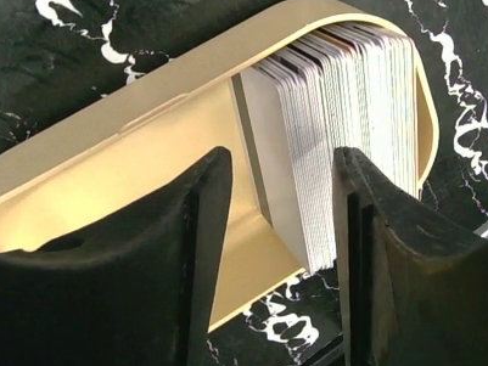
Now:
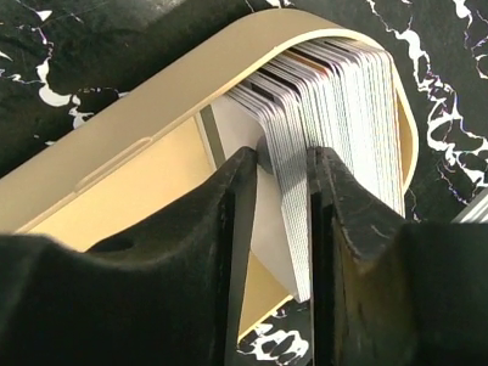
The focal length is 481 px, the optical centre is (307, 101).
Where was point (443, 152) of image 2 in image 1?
[469, 159]
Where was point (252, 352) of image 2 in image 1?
[263, 330]
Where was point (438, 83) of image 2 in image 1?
[469, 89]
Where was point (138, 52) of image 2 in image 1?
[190, 23]
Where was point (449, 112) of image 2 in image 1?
[478, 120]
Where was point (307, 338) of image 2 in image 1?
[318, 326]
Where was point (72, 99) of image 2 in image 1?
[128, 58]
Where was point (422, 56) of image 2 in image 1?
[455, 60]
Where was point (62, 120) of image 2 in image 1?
[117, 77]
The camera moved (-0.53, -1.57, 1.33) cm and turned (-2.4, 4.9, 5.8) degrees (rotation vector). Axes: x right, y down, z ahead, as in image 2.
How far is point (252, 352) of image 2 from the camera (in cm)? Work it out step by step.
In image 1: (263, 330)
Lens distortion: small
Corrected for the turn = (263, 330) rotated by (2.4, -4.9, -5.8) degrees = (245, 313)
Disparity in y = 313 - 352 = -39 px
Pixels from centre = 313 - 101 = 212 px
Depth = (focal length * move down - pixels from centre * move ahead) / disparity = (481 * (-1.57) - 212 * 1.33) / (-39) = (-755.17 - 281.96) / (-39) = -1037.13 / (-39) = 26.6 cm
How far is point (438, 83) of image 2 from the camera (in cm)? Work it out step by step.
In image 1: (469, 89)
Lens distortion: small
Corrected for the turn = (469, 89) rotated by (2.4, -4.9, -5.8) degrees = (422, 55)
Disparity in y = 55 - 83 = -28 px
Pixels from centre = 55 - 101 = -46 px
Depth = (focal length * move down - pixels from centre * move ahead) / disparity = (481 * (-1.57) - (-46) * 1.33) / (-28) = (-755.17 - (-61.18)) / (-28) = -693.99 / (-28) = 24.8 cm
